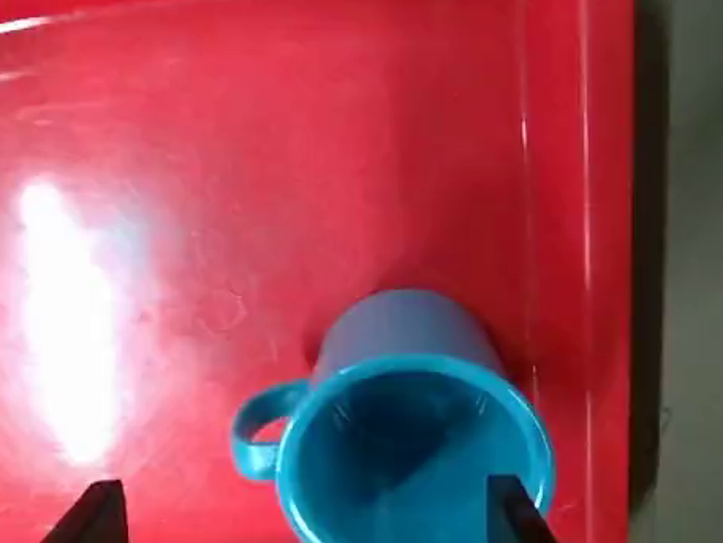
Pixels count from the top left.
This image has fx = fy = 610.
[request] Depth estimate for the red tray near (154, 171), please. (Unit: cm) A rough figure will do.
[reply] 21
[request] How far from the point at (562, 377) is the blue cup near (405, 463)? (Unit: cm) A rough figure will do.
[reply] 6
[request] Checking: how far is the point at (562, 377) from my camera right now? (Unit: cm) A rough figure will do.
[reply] 21
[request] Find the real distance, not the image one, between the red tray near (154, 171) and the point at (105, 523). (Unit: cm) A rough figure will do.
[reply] 13
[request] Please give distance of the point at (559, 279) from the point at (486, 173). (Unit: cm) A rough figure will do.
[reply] 4
